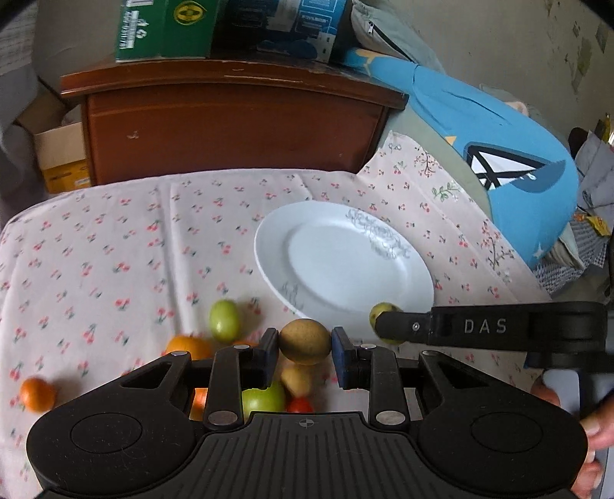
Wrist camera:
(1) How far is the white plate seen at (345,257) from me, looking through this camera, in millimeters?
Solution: The white plate seen at (345,257) is at a depth of 321 millimeters.
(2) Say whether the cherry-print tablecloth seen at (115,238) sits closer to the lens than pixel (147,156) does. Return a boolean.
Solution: true
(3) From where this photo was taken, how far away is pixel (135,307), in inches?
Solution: Relative to the camera, pixel (135,307) sits at a depth of 8.5 inches.
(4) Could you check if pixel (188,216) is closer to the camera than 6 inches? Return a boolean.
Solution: false
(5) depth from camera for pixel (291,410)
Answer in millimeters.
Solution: The camera sees pixel (291,410) at a depth of 178 millimeters.
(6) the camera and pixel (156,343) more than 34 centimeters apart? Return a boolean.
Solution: false
